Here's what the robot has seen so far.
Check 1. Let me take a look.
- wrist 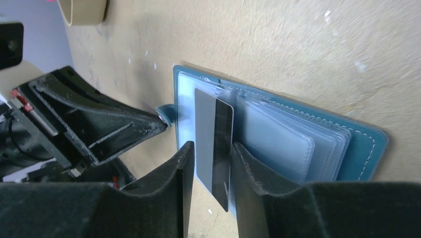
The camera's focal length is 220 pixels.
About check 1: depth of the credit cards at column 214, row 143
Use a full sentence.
Looking through the camera, the credit cards at column 214, row 143 are about 16.2 cm away.
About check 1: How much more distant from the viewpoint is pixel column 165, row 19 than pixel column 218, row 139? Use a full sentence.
The additional distance from the camera to pixel column 165, row 19, beyond pixel column 218, row 139, is 3.8 cm.
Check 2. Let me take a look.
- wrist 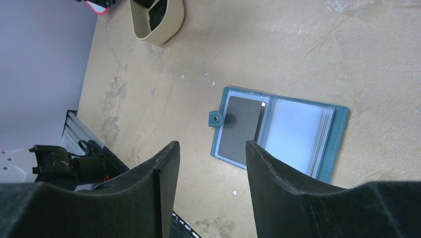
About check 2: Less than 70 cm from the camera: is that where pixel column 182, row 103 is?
Yep
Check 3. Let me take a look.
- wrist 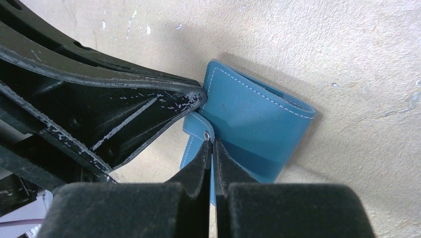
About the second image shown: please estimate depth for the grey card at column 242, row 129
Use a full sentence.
The depth of the grey card at column 242, row 129 is 29.0 cm.
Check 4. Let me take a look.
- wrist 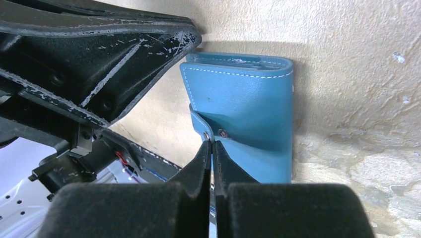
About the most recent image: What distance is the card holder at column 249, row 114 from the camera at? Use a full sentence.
Looking through the camera, the card holder at column 249, row 114 is about 12.5 cm away.
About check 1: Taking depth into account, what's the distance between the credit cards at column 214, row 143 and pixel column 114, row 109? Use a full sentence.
From the credit cards at column 214, row 143 to pixel column 114, row 109 it is 11.6 cm.
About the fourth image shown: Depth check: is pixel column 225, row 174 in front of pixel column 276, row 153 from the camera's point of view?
Yep
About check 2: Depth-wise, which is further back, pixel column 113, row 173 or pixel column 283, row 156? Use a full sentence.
Looking at pixel column 113, row 173 and pixel column 283, row 156, the one further back is pixel column 113, row 173.
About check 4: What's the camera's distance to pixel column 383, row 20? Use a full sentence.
The photo places pixel column 383, row 20 at a depth of 8.0 cm.
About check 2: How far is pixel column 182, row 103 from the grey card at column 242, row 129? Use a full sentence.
The straight-line distance between pixel column 182, row 103 and the grey card at column 242, row 129 is 13.3 cm.
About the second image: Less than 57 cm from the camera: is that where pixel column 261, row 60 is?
Yep
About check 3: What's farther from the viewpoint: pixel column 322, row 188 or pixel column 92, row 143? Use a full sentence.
Depth comparison of pixel column 322, row 188 and pixel column 92, row 143: the farther is pixel column 92, row 143.
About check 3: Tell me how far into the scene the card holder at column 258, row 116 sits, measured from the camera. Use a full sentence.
The camera sees the card holder at column 258, row 116 at a depth of 13.1 cm.
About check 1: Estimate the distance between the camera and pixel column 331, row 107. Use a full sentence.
Pixel column 331, row 107 lies at roughly 10.5 cm from the camera.
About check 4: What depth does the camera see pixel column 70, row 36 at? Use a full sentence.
As far as I can tell, pixel column 70, row 36 is 9.7 cm from the camera.
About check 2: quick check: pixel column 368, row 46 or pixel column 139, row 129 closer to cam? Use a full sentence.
For pixel column 368, row 46 versus pixel column 139, row 129, closer to the camera is pixel column 368, row 46.
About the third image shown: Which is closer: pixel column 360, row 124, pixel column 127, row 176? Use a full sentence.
For pixel column 360, row 124 versus pixel column 127, row 176, closer to the camera is pixel column 360, row 124.
